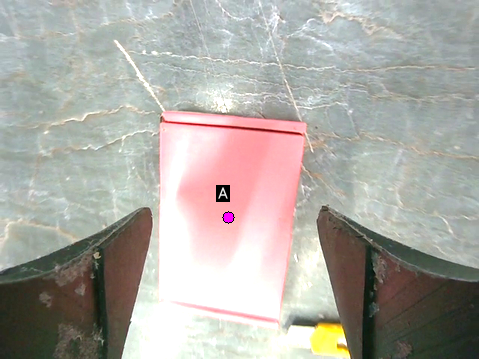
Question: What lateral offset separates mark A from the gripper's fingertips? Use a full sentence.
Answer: Measured left/right from the fingertips, mark A sits 0.3 centimeters to the left.

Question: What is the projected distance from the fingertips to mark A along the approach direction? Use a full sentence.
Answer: The approach depth from the fingertips to mark A is about 1.1 centimeters.

